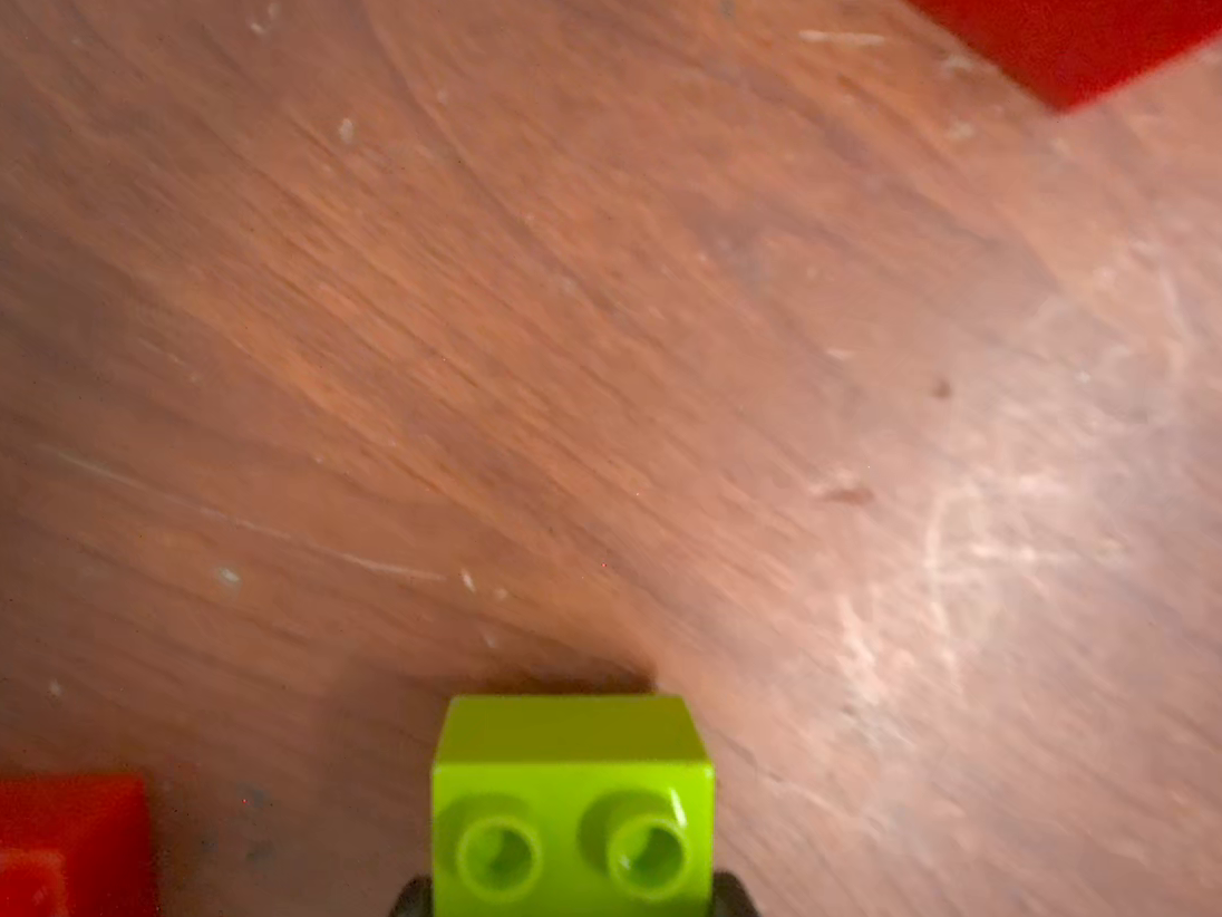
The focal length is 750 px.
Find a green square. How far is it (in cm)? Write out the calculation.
Position in the image: (566, 782)
Edge pixels: (434, 908), (708, 908)
Span in the image = 708 - 434 = 274 px
True span ≈ 2.9 cm
Depth = focal length × true span / span in the image = 750 × 2.9 / 274 = 7.9 cm
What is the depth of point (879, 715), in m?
0.11
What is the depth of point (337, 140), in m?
0.10
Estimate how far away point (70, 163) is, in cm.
10.1
